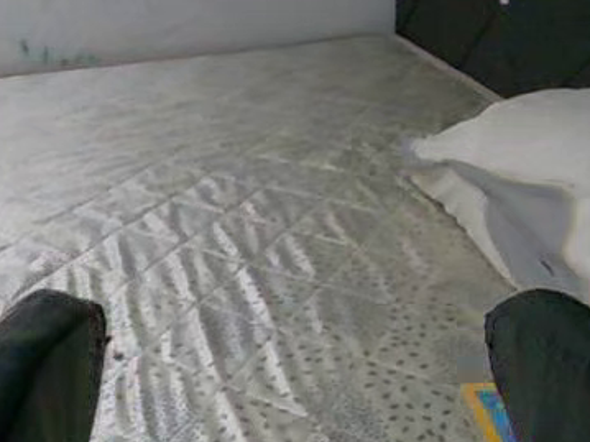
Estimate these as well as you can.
Q1. How far away does the surface at x=242, y=101 sit from the point where this was shot? In cm, please.
A1. Approx. 127.5 cm

Q2. Range to the surface at x=571, y=216? In cm, please.
A2. Approx. 66.6 cm

Q3. What is the distance between the camera and the surface at x=518, y=237? In cm, please.
A3. Approx. 72.4 cm

Q4. Identify whichever of the surface at x=166, y=97 and the surface at x=27, y=280 lies farther from the camera.
A4. The surface at x=166, y=97

Q5. How far is the surface at x=285, y=386 from me, looking through this camera? In cm, please.
A5. Approx. 62.0 cm

Q6. How distant is the surface at x=571, y=216 from the surface at x=518, y=237? In cm, please.
A6. Approx. 6.9 cm

Q7. Please report the distance between the lens and the surface at x=148, y=265. In cm, please.
A7. Approx. 79.5 cm

